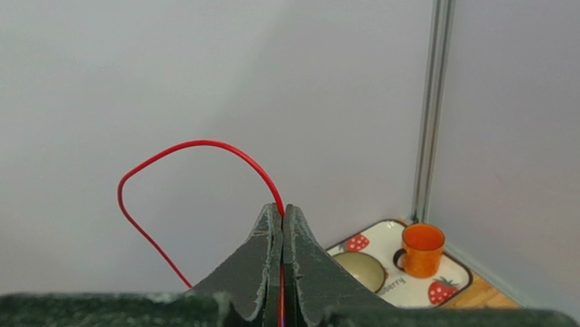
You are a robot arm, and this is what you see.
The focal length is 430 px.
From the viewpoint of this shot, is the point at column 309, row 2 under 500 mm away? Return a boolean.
false
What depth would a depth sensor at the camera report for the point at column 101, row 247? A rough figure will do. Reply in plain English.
Close to 715 mm.
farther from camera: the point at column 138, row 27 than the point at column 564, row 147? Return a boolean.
false
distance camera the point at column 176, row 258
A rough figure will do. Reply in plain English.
That's 803 mm.
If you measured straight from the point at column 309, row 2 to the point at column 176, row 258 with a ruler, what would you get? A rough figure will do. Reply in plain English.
About 519 mm apart.
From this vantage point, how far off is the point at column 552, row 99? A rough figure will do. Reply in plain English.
Maybe 742 mm.
